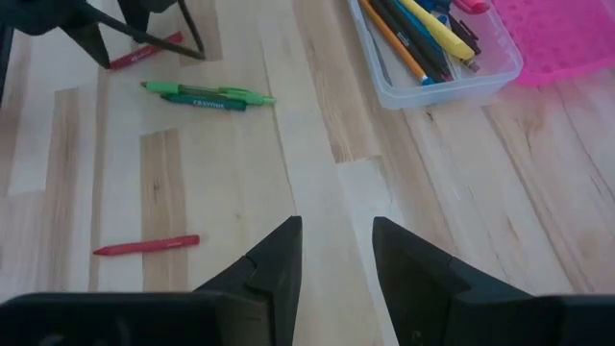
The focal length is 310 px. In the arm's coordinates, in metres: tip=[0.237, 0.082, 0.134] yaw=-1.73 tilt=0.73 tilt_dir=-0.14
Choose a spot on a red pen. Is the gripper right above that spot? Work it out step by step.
Red pen: pixel (186, 240)
Spot straight below the gripper: (326, 267)
Error right in the image ≈ -0.116 m
Error up in the image ≈ 0.022 m
Image right, in the arm's axes = (cos(yaw), sin(yaw)) = (cos(-1.73), sin(-1.73)) = (-0.159, -0.987)
Image up, in the arm's axes = (-sin(yaw), cos(yaw)) = (0.987, -0.159)
Move = error right × image right + error up × image up = -0.116 × (-0.159, -0.987) + 0.022 × (0.987, -0.159) = (0.040, 0.111) m
Target = tip + move = (0.237, 0.082) + (0.040, 0.111) = (0.277, 0.193) m
Length of the move = √(0.040² + 0.111²) = 0.118 m
Lined up (within 0.02 m)? 0.118 ≥ 0.02, so no
